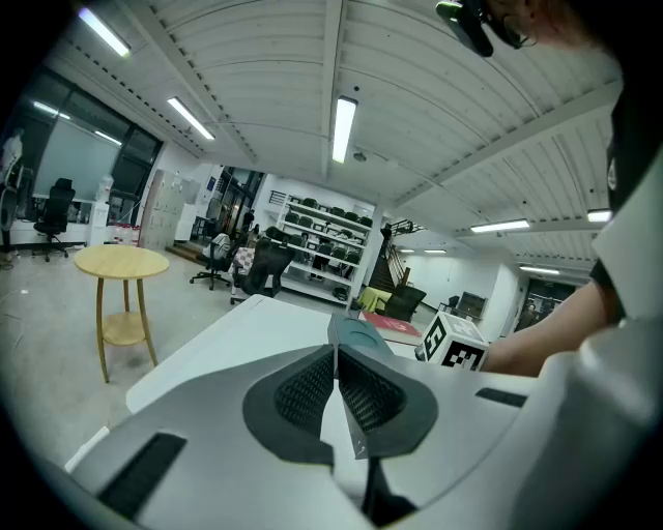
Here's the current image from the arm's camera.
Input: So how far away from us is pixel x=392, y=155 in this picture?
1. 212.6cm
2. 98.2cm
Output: 1.
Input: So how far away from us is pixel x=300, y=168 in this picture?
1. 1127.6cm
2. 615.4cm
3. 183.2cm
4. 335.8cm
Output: 4.
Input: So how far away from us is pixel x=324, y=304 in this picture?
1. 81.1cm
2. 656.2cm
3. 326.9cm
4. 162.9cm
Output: 3.
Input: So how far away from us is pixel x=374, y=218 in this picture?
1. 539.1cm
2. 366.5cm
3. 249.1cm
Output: 2.
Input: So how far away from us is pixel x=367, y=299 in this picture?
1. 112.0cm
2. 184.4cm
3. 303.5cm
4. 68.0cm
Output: 3.
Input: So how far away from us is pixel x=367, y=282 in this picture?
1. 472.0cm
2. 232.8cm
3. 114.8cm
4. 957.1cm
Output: 1.
